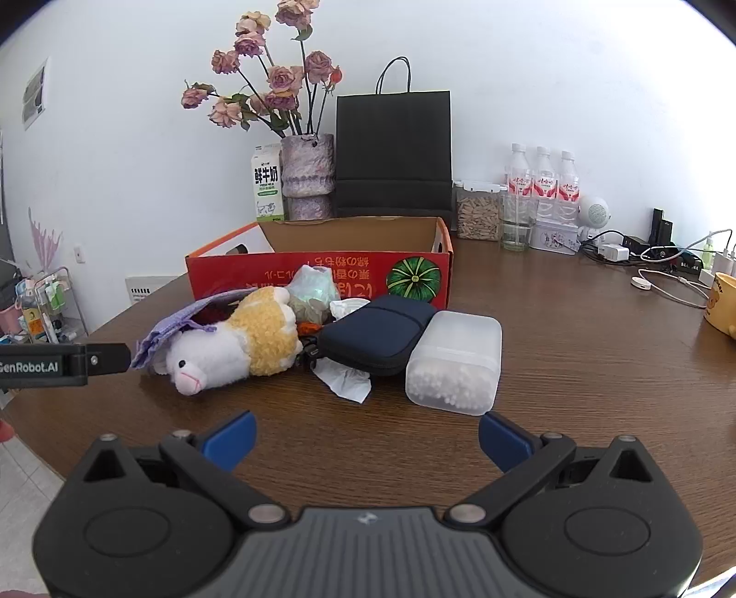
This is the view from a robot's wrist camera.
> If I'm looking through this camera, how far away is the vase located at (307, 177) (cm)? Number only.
70.3
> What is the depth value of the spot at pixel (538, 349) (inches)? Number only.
12.0
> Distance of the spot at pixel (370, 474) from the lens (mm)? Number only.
193
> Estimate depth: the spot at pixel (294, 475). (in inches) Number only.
7.6
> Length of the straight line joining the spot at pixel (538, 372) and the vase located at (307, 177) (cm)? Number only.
64.3
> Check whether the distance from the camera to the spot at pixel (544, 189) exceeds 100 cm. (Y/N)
N.
